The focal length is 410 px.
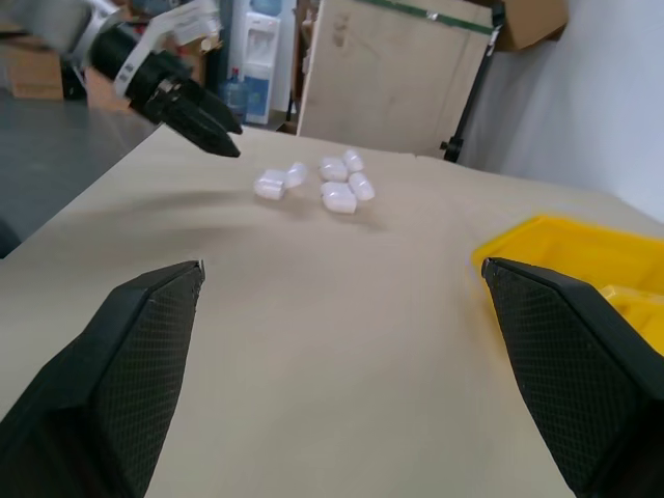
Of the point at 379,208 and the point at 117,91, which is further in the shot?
the point at 379,208

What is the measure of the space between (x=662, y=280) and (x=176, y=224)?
441mm

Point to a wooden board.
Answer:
(400, 84)

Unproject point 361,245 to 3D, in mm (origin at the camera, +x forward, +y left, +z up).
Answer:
(399, -34, 3)

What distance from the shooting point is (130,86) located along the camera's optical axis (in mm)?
339

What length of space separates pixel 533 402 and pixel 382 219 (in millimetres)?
393

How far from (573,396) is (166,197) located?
0.378m

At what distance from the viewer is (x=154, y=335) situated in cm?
7.2

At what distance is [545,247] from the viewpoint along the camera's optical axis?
361 millimetres

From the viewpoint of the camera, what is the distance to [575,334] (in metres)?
0.068

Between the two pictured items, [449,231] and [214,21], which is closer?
[214,21]

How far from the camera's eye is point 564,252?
364mm

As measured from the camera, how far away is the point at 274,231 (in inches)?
15.05

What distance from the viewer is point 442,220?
499 mm

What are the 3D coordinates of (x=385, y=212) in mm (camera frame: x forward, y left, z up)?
(488, -70, 43)

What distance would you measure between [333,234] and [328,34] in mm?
831

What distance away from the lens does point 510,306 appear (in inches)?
3.58

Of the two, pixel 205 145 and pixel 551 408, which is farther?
pixel 205 145
